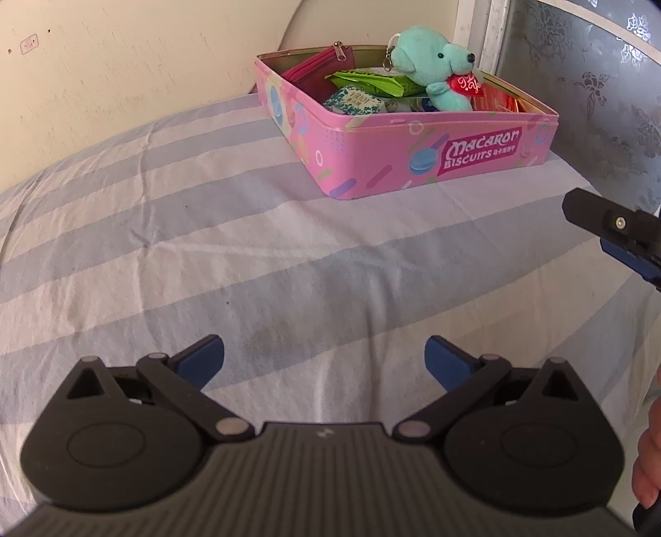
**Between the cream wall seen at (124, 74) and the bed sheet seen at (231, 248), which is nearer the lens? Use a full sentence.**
Comparing the bed sheet seen at (231, 248) with the cream wall seen at (124, 74), the nearer to the camera is the bed sheet.

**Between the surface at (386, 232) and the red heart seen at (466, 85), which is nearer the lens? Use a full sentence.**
Comparing the red heart seen at (466, 85) with the surface at (386, 232), the nearer to the camera is the surface at (386, 232).

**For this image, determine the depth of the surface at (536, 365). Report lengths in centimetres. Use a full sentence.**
The estimated depth of the surface at (536, 365) from the camera is 14.8 cm.

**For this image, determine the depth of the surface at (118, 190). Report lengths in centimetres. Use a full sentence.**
From the viewpoint of this photo, the surface at (118, 190) is 25.2 cm away.

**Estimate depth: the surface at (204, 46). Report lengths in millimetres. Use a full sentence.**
In camera coordinates, the surface at (204, 46) has a depth of 333 mm.

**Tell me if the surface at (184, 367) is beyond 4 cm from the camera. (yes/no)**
yes

